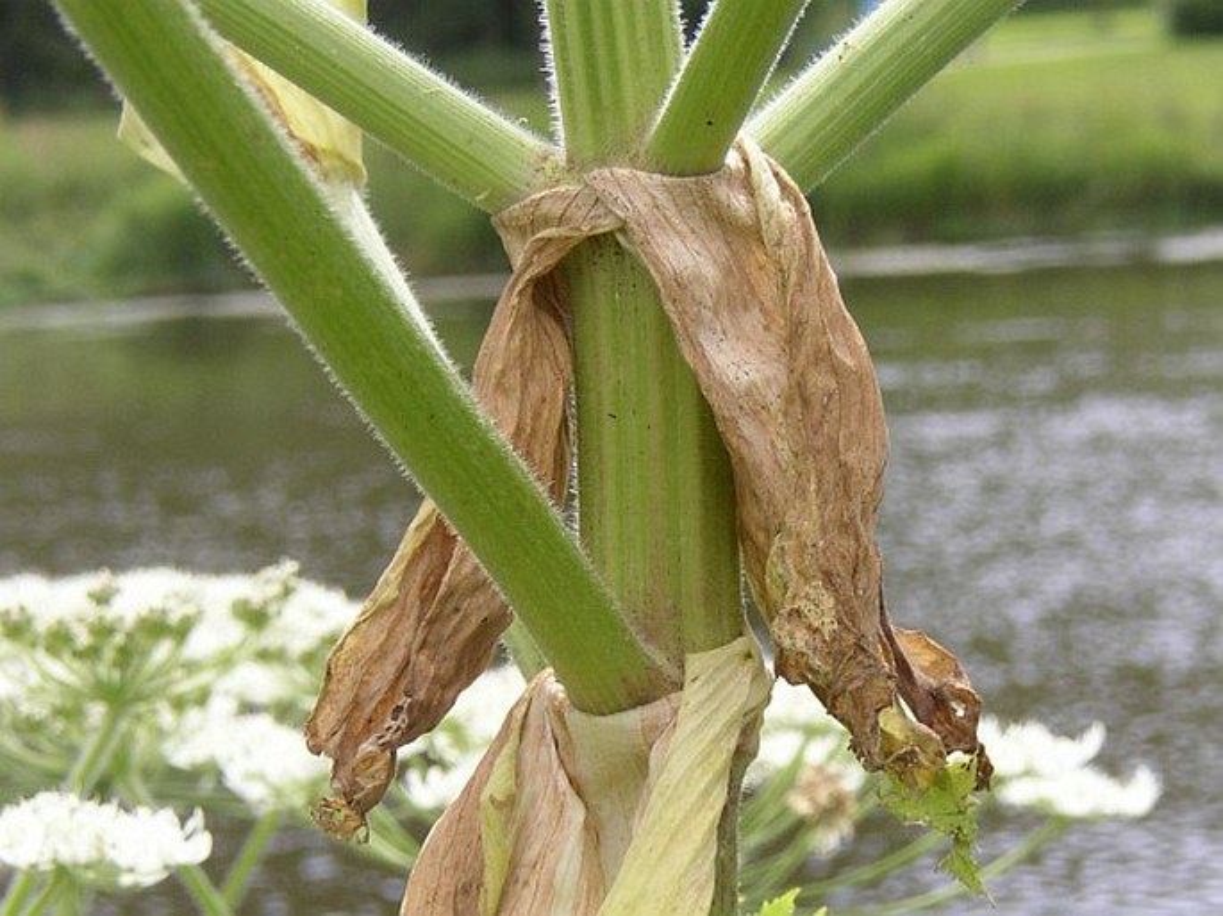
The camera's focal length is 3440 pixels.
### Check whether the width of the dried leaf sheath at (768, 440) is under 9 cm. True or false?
false

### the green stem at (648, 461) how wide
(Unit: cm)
~3.5 cm

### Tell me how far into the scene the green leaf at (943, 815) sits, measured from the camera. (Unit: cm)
~86.0 cm

